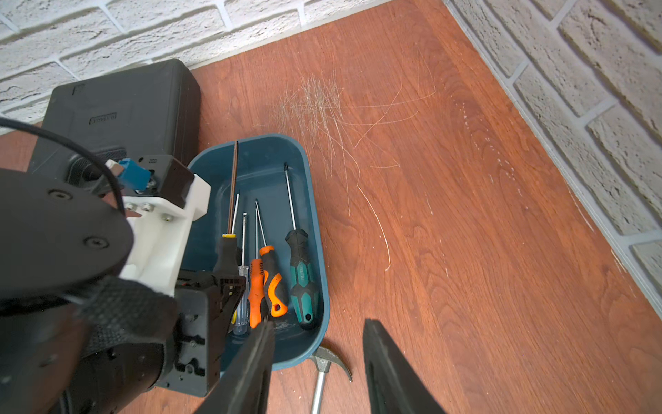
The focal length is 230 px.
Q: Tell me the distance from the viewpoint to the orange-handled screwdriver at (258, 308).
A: 27.3 cm
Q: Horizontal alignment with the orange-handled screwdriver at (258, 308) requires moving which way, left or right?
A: Left
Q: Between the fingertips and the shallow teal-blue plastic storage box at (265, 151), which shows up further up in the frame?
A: The shallow teal-blue plastic storage box at (265, 151)
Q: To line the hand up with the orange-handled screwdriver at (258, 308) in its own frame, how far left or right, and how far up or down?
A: Left by 7.7 cm / down by 13.6 cm
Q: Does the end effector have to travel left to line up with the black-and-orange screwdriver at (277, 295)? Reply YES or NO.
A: YES
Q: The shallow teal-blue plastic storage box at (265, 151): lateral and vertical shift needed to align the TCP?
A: Left by 8.1 cm / up by 0.6 cm
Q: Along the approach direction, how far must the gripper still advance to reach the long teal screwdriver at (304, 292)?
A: 13.2 cm
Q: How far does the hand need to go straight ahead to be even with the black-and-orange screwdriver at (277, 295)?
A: 13.8 cm
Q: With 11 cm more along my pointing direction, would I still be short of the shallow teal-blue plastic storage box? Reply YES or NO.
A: YES
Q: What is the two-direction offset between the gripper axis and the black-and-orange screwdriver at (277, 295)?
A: Left by 5.6 cm / down by 12.3 cm
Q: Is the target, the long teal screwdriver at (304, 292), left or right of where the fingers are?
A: Left
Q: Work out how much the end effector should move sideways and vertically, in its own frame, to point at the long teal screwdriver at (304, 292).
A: Left by 2.2 cm / down by 11.2 cm
